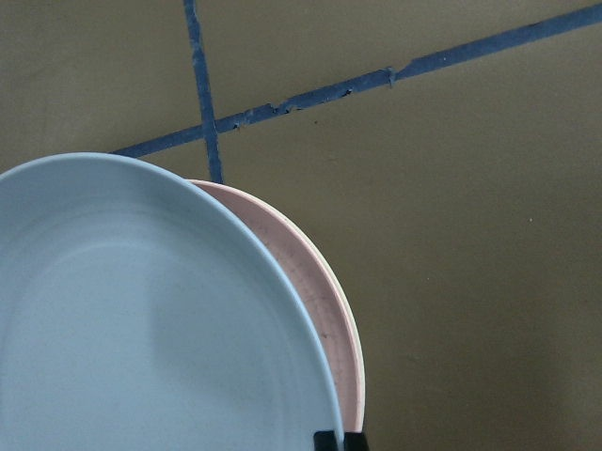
Question: How far is the spot at (565, 156) from where the picture was taken (inches)? A rough figure will do.
Answer: 9 inches

Question: Depth of the spot at (356, 120) from the viewer (inches)? A rough figure will do.
Answer: 11 inches

Question: What's the distance from my viewpoint to the spot at (329, 432) (inches)? A rough figure will do.
Answer: 6 inches

Question: Where along the depth axis is the spot at (180, 225), counting from the camera (inches)? A rough figure will do.
Answer: 7 inches

Question: Compute the depth of the spot at (188, 307) in camera coordinates. I need it in inches. A rough figure will do.
Answer: 7 inches

Question: Now determine: the spot at (291, 306) or the spot at (102, 398), which is farther from the camera?
Answer: The spot at (102, 398)

Question: Determine the distance from the spot at (565, 156) to the spot at (291, 306). I need it in inches. A rough figure will do.
Answer: 7 inches

